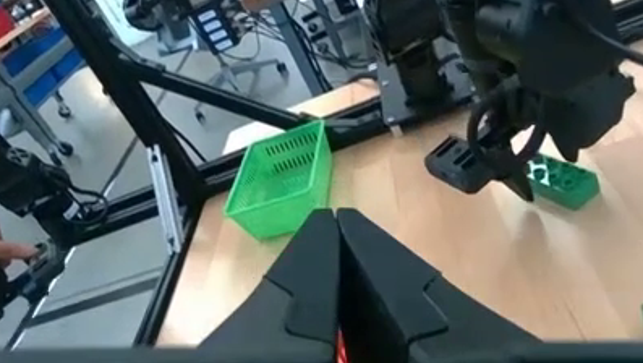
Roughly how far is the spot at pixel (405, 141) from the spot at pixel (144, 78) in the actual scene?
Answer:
The spot at pixel (144, 78) lies at a distance from the spot at pixel (405, 141) of about 0.345 m.
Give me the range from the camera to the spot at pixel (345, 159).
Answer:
The spot at pixel (345, 159) lies at roughly 0.684 m from the camera.
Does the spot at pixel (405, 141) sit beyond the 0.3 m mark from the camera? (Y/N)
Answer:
Y
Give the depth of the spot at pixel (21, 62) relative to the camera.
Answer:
Measured from the camera, the spot at pixel (21, 62) is 3.633 m away.
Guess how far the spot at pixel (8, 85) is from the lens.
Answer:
Seen from the camera, the spot at pixel (8, 85) lies at a depth of 3.491 m.
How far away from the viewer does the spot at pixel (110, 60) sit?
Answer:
The range from the camera to the spot at pixel (110, 60) is 0.646 m.
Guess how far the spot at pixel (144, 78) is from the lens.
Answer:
The depth of the spot at pixel (144, 78) is 0.662 m.
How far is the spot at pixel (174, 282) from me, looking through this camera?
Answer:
The camera is separated from the spot at pixel (174, 282) by 0.639 m.
